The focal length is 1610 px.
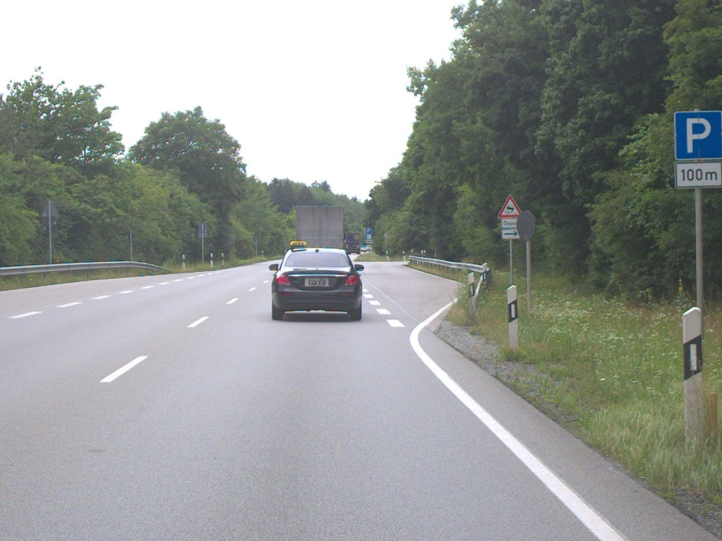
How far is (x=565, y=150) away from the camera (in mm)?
49642

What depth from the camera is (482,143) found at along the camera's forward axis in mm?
73730

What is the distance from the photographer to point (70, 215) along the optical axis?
68.5 m

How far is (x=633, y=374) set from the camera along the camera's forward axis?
17267mm

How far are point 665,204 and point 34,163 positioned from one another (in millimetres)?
41200

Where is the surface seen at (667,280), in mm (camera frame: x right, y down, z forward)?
(7672, 241, 40579)

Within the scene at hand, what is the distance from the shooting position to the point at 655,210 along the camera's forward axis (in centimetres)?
4003

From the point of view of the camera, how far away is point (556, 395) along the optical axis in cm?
1642

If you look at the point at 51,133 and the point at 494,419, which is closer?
the point at 494,419

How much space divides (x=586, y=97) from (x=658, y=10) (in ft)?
14.4

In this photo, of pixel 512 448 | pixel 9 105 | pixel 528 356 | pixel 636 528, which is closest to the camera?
pixel 636 528

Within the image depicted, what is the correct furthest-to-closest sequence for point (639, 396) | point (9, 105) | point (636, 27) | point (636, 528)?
point (9, 105), point (636, 27), point (639, 396), point (636, 528)

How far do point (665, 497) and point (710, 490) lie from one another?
0.93 ft

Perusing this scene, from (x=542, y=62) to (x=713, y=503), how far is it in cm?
4577

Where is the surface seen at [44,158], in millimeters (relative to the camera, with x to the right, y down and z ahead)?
(-14915, -5258, 75648)

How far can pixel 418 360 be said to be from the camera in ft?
69.5

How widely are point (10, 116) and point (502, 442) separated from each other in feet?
214

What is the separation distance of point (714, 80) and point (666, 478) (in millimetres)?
25681

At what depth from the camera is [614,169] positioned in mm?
45908

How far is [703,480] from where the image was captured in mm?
9917

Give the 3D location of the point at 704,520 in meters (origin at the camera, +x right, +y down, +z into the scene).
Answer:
(1.91, 1.38, 9.00)

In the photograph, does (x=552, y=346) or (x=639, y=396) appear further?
(x=552, y=346)
